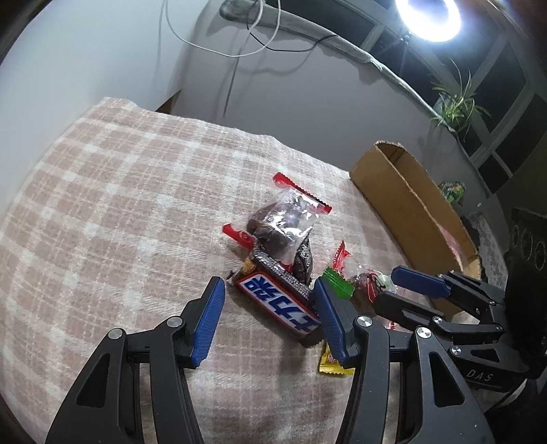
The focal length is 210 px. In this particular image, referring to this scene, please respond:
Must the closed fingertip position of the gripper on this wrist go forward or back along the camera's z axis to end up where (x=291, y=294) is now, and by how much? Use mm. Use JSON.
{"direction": "back", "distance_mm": 18}

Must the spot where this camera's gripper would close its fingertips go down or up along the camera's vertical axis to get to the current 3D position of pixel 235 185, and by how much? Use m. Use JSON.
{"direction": "up", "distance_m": 0.071}

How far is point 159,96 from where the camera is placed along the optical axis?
376mm

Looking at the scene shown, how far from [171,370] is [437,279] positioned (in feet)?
0.62

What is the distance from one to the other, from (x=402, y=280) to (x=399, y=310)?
0.161ft

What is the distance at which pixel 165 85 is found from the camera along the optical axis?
14.96 inches

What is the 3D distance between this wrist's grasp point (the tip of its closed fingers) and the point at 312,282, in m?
0.04

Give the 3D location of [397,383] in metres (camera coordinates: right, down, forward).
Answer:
(0.117, 0.143, 0.126)

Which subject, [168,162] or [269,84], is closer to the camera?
[168,162]

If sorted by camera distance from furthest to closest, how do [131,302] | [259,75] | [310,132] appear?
[310,132] → [259,75] → [131,302]

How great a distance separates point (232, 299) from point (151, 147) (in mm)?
152

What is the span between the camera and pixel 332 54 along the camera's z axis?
0.41 meters

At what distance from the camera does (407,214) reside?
0.694ft

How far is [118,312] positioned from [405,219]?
286 mm

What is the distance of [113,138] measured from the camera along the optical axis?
14.9cm

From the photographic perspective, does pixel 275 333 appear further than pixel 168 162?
No

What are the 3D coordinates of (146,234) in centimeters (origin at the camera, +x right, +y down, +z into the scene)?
(-8.3, 0.5, 12.4)

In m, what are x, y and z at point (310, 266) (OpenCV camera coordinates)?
(0.026, 0.025, 0.132)

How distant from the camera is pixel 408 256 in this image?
22.7cm

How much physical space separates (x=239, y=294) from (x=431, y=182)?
0.38 metres

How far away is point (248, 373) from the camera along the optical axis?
0.10 m

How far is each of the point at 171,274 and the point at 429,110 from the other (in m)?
0.83

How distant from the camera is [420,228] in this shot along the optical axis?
0.655ft

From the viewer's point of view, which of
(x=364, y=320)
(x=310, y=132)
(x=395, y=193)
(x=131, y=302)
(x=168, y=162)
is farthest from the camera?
(x=310, y=132)

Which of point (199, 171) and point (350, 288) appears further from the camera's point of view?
point (199, 171)

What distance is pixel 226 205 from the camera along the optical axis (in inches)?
6.45

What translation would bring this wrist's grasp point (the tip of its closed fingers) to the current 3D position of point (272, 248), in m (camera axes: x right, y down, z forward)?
(0.002, -0.022, -0.005)
